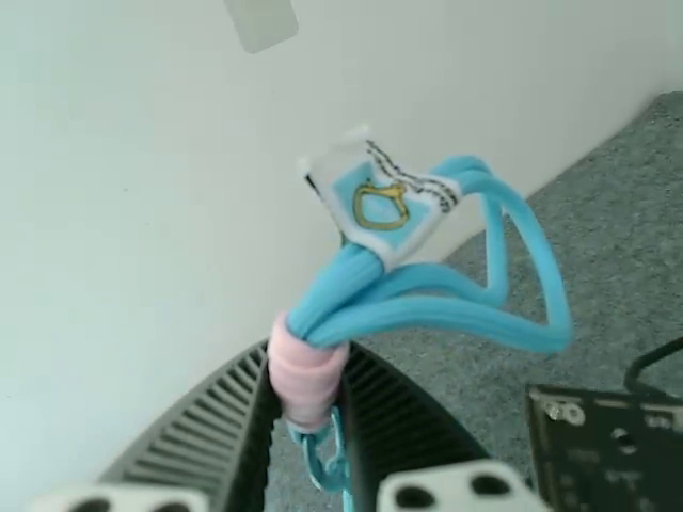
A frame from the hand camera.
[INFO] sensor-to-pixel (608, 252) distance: 50 centimetres
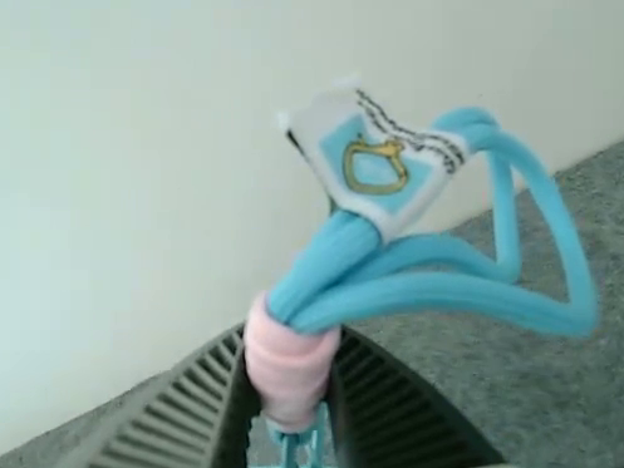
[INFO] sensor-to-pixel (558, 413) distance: 39 centimetres
